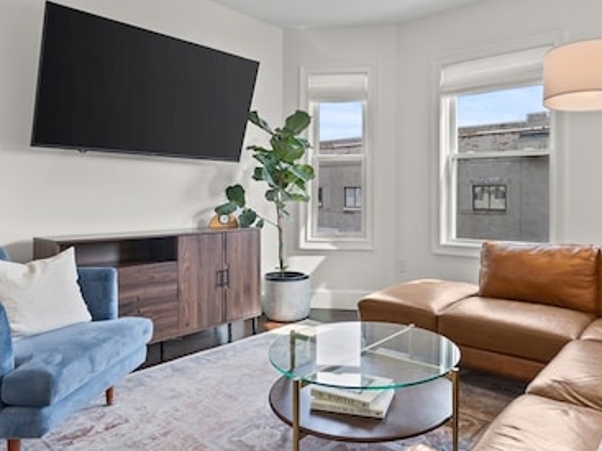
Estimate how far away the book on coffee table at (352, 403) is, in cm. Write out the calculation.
Edges: (309, 401), (390, 404)
True size ≈ 31.0 cm
Size in pixels = √((390 - 309)² + (404 - 401)²) = 81 px
Focal length ≈ 470 px
Distance from the camera = focal length · true size / size in pixels = 470 · 31.0 / 81 = 179.9 cm
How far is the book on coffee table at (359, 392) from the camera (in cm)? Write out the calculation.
Edges: (312, 385), (394, 392)
True size ≈ 31.0 cm
Size in pixels = √((394 - 312)² + (392 - 385)²) = 82 px
Distance from the camera = focal length · true size / size in pixels = 470 · 31.0 / 82 = 177.7 cm
